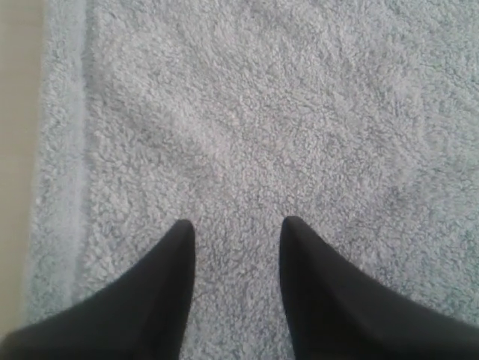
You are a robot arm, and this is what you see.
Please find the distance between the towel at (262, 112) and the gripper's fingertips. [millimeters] 86 millimeters
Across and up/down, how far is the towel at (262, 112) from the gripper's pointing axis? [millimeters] 10 millimeters right; 31 millimeters up
